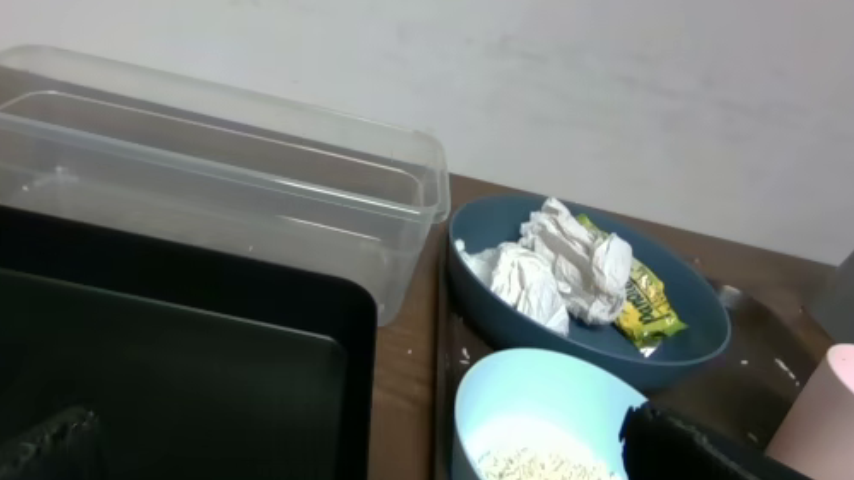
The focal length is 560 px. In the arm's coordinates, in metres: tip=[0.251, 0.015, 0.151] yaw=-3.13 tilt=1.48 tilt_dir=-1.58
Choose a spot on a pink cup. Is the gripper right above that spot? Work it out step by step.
Pink cup: at (837, 441)
Spot straight below the gripper: below the image
Error right in the image: about 0.274 m
Error up in the image: about 0.122 m
Image right, in the arm's axes = (cos(yaw), sin(yaw)) = (cos(-3.13), sin(-3.13)) = (-1.000, -0.012)
Image up, in the arm's axes = (-sin(yaw), cos(yaw)) = (0.012, -1.000)
Move = error right * image right + error up * image up = 0.274 * (-1.000, -0.012) + 0.122 * (0.012, -1.000) = (-0.273, -0.125) m
New position = tip + move = (0.251, 0.015) + (-0.273, -0.125) = (-0.022, -0.110) m
Distance to move = sqrt((-0.273)^2 + (-0.125)^2) = 0.300 m
Lined up (within 0.02 m)? 0.300 >= 0.02, so no
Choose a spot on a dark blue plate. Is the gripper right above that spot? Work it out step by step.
Dark blue plate: at (487, 219)
Spot straight below the gripper: below the image
Error right in the image: about 0.135 m
Error up in the image: about 0.332 m
Image right, in the arm's axes = (cos(yaw), sin(yaw)) = (cos(-3.13), sin(-3.13)) = (-1.000, -0.012)
Image up, in the arm's axes = (-sin(yaw), cos(yaw)) = (0.012, -1.000)
Move = error right * image right + error up * image up = 0.135 * (-1.000, -0.012) + 0.332 * (0.012, -1.000) = (-0.131, -0.334) m
New position = tip + move = (0.251, 0.015) + (-0.131, -0.334) = (0.120, -0.319) m
Distance to move = sqrt((-0.131)^2 + (-0.334)^2) = 0.359 m
Lined up (within 0.02 m)? 0.359 >= 0.02, so no
